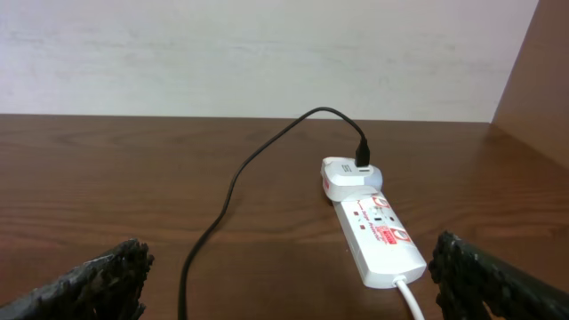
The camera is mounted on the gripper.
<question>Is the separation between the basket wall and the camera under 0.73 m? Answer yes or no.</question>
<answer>The camera can't see the basket wall from here.</answer>
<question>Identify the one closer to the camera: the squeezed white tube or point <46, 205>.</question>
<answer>I can't see the squeezed white tube here.</answer>
